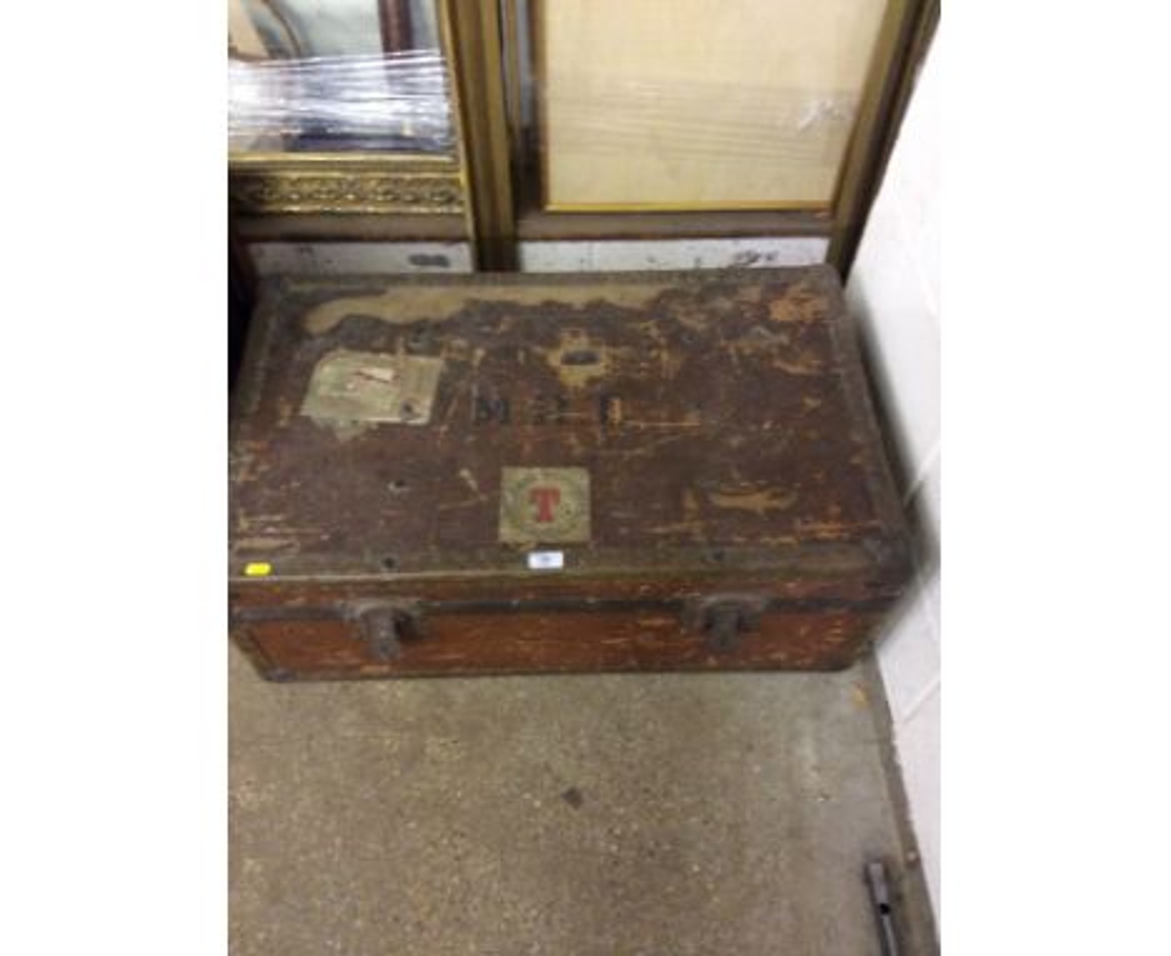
Prompt: Give me the range from the camera to the metal clasp at x=724, y=619.
Response: approx. 1.47m

Prompt: Is it the case that the trunk body at x=556, y=479 is closer to the camera than the ornate gold frame at x=344, y=183?
Response: yes

Prompt: Estimate how far from the lens the spot at pixel x=601, y=68 is.
Response: approx. 1.59m

Prompt: what depth is the spot at pixel x=639, y=539 at
Response: approx. 1.42m

Prompt: How far off is the spot at pixel x=486, y=63 from whoever took this picture?
Response: approx. 1.54m

Prompt: I need the actual distance from the metal clasp at x=724, y=619 to the ornate gold frame at x=344, y=183, not the on-screen one.
Response: approx. 0.87m

